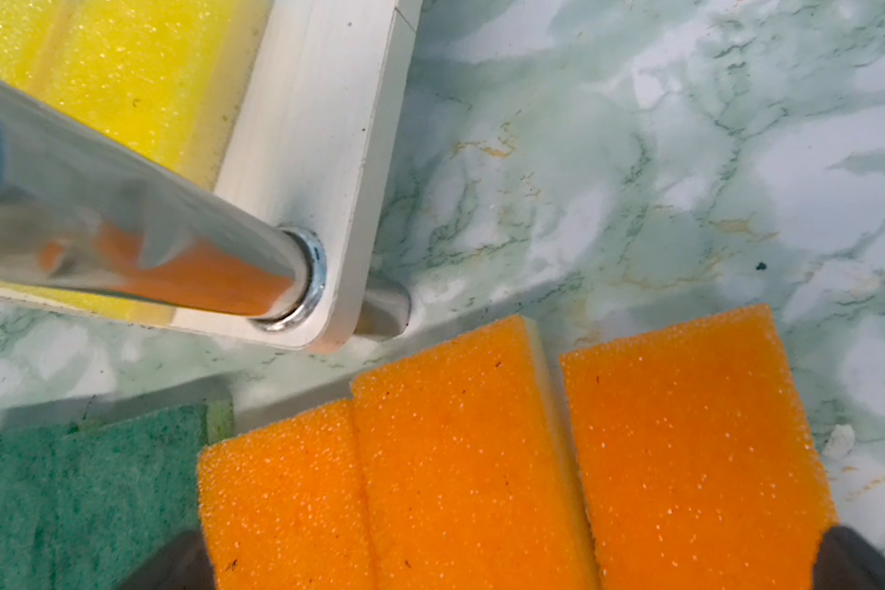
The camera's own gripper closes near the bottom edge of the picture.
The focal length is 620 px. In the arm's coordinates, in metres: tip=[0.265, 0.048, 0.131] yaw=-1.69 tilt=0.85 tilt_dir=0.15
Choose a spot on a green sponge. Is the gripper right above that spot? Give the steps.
Green sponge: at (71, 498)
Spot straight below the gripper: (605, 502)
Error right in the picture ≈ -0.215 m
Error up in the picture ≈ -0.002 m
Picture right, in the arm's axes = (cos(yaw), sin(yaw)) = (cos(-1.69), sin(-1.69)) = (-0.119, -0.993)
Picture up, in the arm's axes = (-sin(yaw), cos(yaw)) = (0.993, -0.119)
Move = error right × picture right + error up × picture up = -0.215 × (-0.119, -0.993) + (-0.002) × (0.993, -0.119) = (0.024, 0.214) m
New position = tip + move = (0.265, 0.048) + (0.024, 0.214) = (0.289, 0.262) m
Distance to move = √(0.024² + 0.214²) = 0.215 m
Lined up (within 0.02 m)? 0.215 ≥ 0.02, so no
